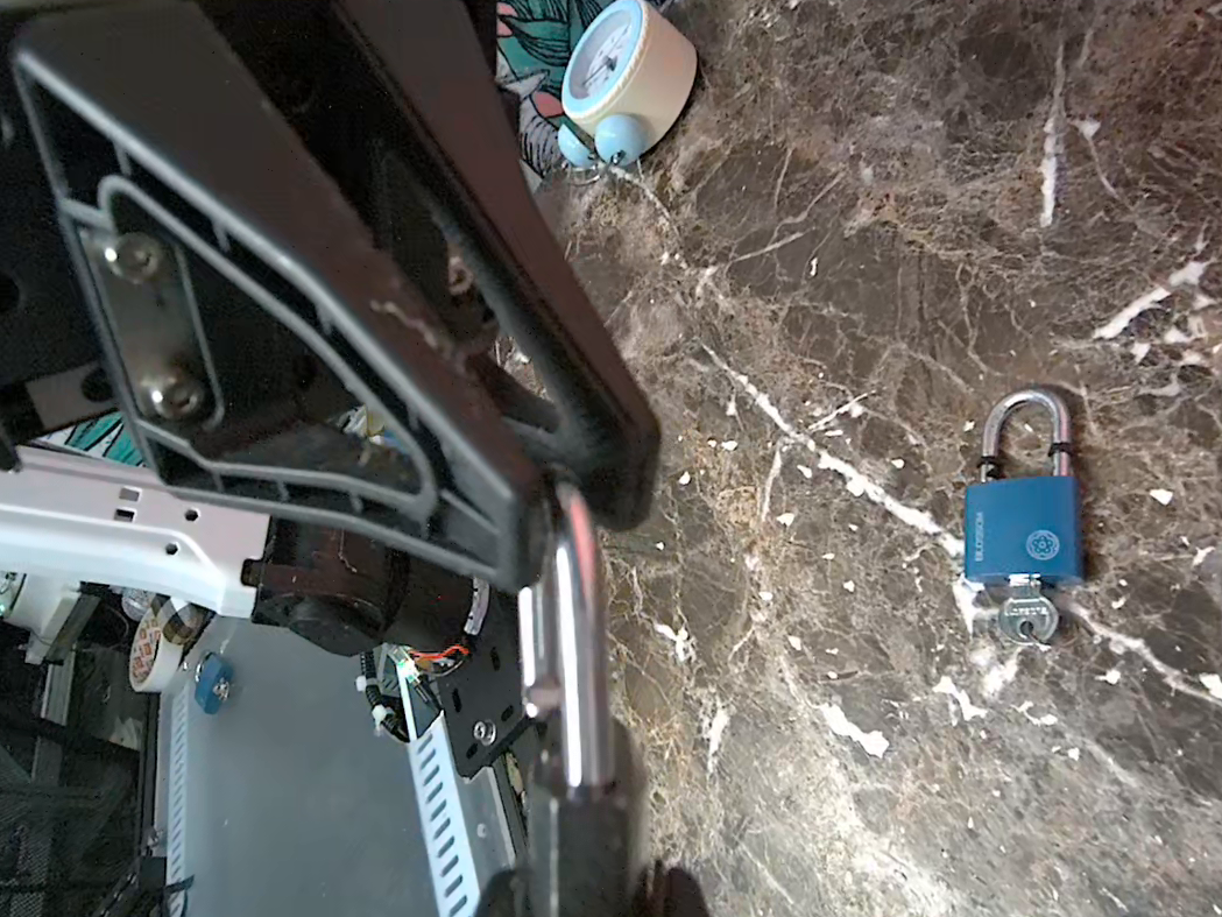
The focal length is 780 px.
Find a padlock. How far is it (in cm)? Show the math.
Location: (1021, 514)
Endpoints: (1023, 390), (1023, 582)
Span in pixels = 582 - 390 = 192 px
Actual span ≈ 7.5 cm
Depth = focal length * actual span / span in pixels = 780 * 7.5 / 192 = 30.5 cm
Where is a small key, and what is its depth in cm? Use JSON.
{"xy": [1028, 616], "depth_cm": 27.6}
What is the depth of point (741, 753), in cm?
34.9
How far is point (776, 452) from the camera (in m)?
0.387
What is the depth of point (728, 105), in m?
0.494
